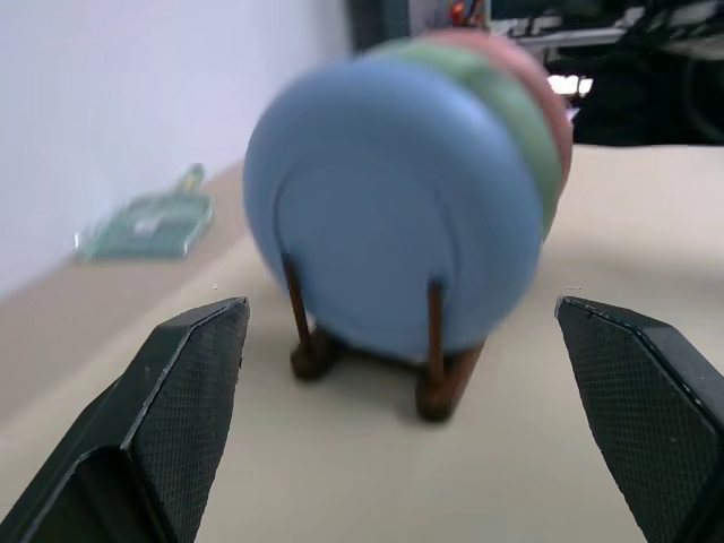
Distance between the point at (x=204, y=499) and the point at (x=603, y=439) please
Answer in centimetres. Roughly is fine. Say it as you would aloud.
seven centimetres
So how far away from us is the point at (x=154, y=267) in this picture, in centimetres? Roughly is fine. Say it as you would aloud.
forty-nine centimetres
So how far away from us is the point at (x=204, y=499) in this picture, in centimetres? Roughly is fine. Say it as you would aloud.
seven centimetres
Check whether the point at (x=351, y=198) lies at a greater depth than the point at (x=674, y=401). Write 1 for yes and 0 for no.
1
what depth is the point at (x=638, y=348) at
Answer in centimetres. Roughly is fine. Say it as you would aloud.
seven centimetres
